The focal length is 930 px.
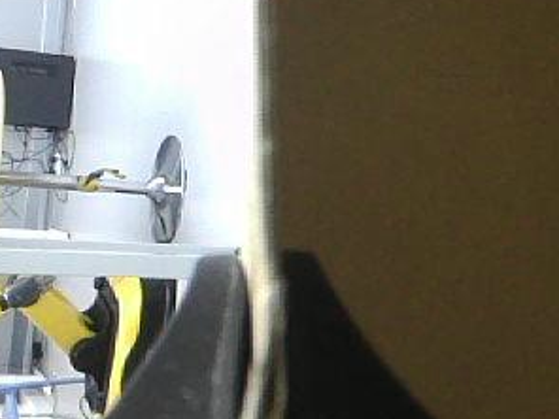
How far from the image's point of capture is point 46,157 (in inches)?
257.34

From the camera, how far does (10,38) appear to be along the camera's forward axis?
245.70 inches

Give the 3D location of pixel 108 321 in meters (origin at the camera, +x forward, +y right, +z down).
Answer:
(3.808, -0.682, 0.442)

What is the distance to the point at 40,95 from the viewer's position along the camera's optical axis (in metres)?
6.397

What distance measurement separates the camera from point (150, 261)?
81.32 inches

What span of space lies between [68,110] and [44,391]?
7.059ft

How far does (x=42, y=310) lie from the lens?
12.193 feet

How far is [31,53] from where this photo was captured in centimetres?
632.1

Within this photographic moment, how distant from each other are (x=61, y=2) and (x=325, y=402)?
259.55 inches

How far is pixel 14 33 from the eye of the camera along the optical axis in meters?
6.247

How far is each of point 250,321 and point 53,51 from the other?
21.565 feet

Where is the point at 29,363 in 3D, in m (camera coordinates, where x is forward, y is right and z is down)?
(6.096, -1.588, 0.963)

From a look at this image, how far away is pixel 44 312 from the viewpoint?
372.1cm

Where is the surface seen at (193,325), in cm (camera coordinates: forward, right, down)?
(9.9, -0.9, 1.2)

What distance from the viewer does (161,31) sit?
174.67 inches
